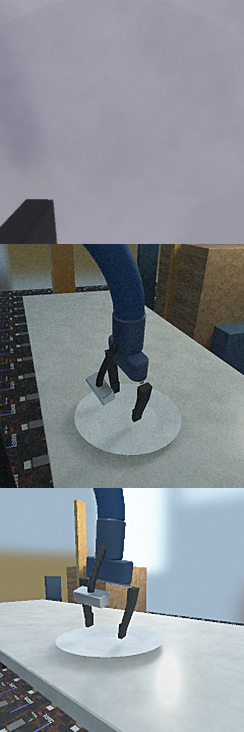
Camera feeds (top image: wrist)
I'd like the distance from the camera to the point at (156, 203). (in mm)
Close to 125 millimeters.

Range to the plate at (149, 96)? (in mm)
I'd estimate 105 millimeters.

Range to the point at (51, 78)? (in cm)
About 10.1 centimeters.

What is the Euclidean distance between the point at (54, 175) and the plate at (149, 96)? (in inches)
About 1.9 inches.

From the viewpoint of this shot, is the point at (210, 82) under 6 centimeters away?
No

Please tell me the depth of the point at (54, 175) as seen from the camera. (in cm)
Depth: 11.6 centimeters.

